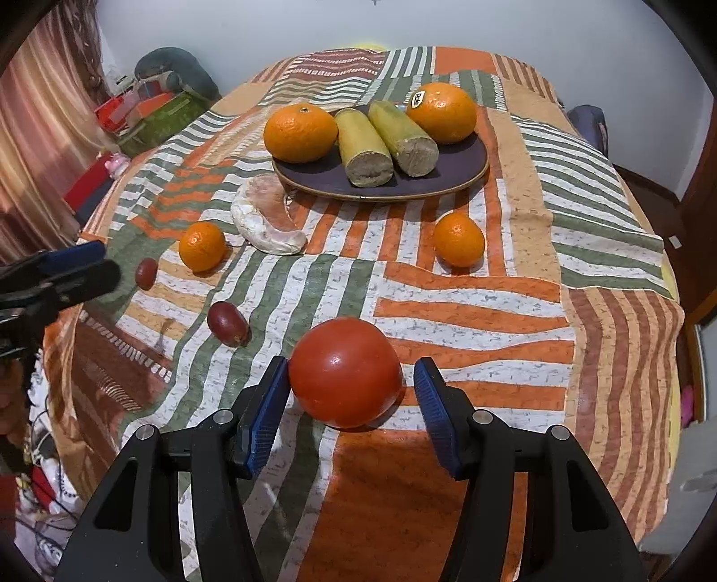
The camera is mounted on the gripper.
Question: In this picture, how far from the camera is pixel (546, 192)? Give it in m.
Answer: 0.17 m

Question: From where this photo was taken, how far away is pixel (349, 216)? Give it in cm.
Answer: 19 cm

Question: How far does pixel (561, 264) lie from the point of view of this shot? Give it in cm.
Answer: 14 cm

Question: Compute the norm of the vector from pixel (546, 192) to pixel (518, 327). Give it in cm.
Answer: 13 cm

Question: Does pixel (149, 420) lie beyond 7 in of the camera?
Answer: No

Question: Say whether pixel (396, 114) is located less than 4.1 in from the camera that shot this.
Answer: No

